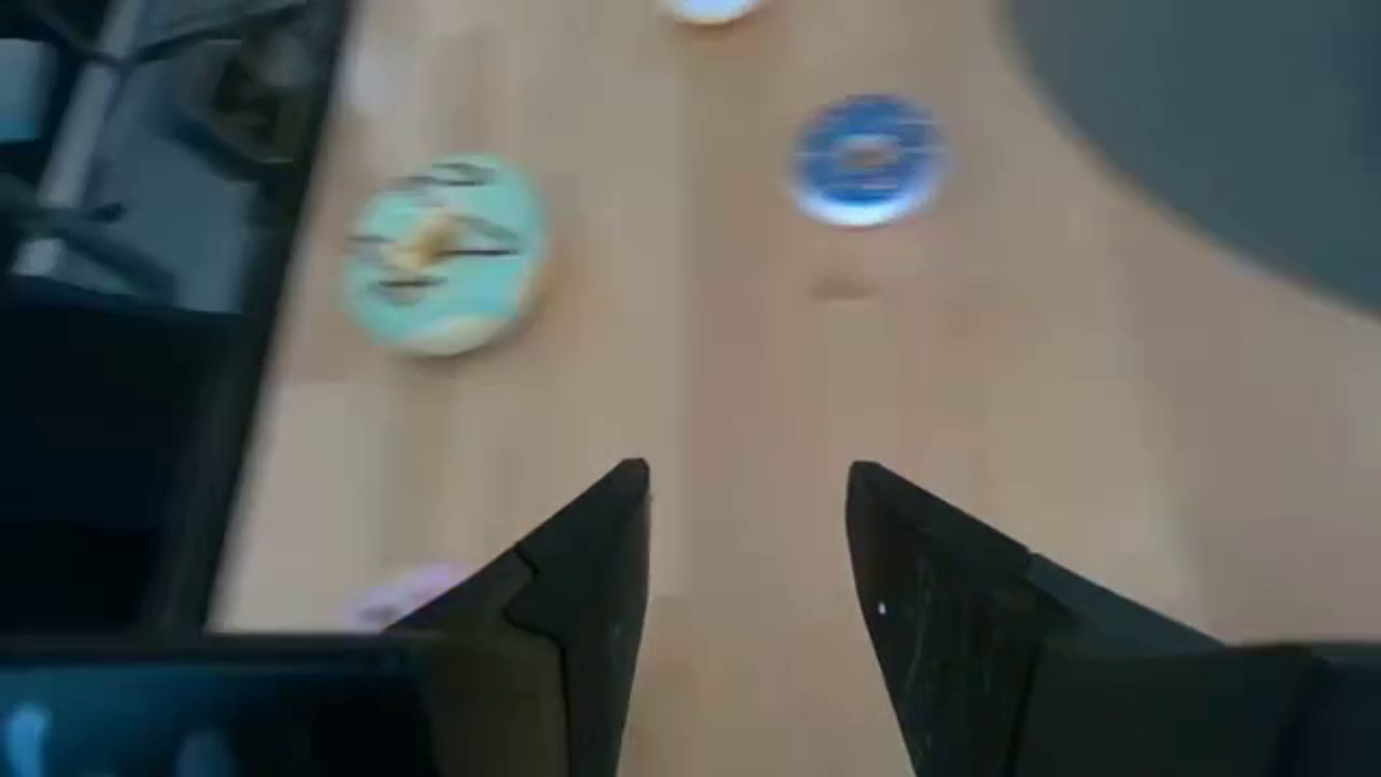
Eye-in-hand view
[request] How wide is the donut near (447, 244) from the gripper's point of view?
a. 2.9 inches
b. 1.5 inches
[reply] a
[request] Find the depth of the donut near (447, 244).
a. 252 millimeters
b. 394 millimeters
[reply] a
